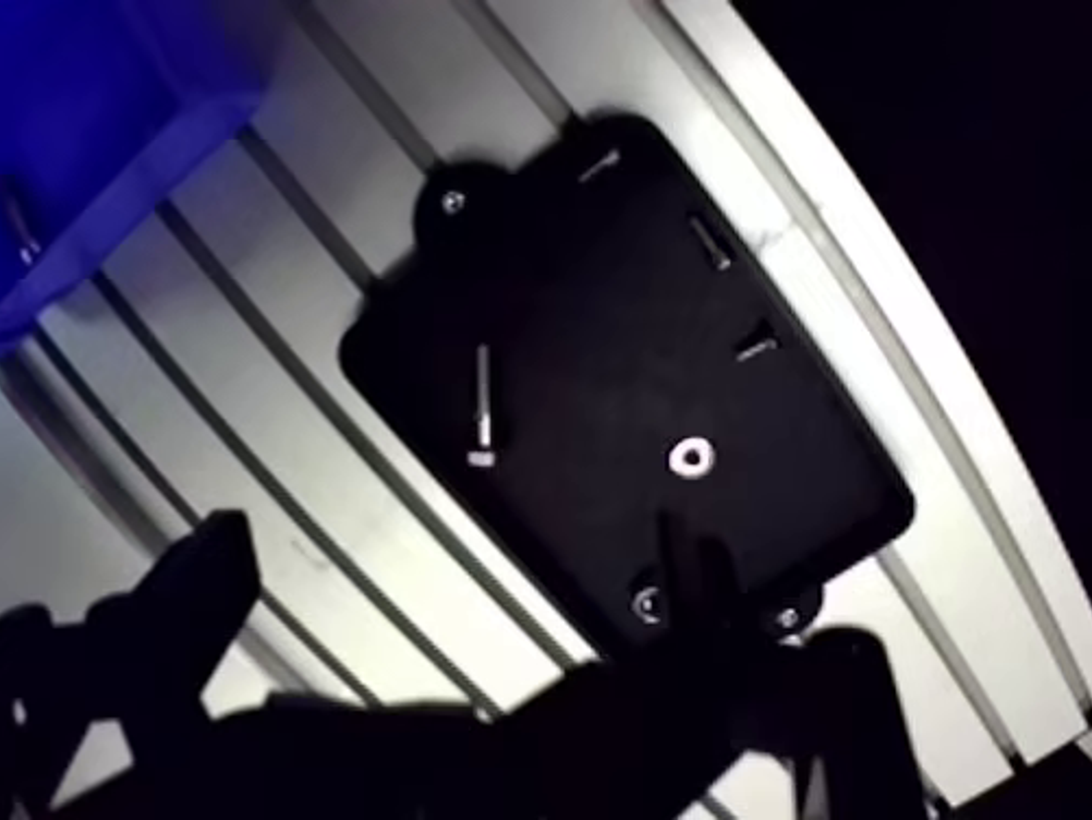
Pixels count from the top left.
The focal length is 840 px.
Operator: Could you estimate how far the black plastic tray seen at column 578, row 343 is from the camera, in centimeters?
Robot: 31.7
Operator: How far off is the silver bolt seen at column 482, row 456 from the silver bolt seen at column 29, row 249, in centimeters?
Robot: 22.8
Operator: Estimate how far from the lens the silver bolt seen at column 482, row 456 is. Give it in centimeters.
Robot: 31.9
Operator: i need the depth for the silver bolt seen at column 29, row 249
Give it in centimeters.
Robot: 30.1
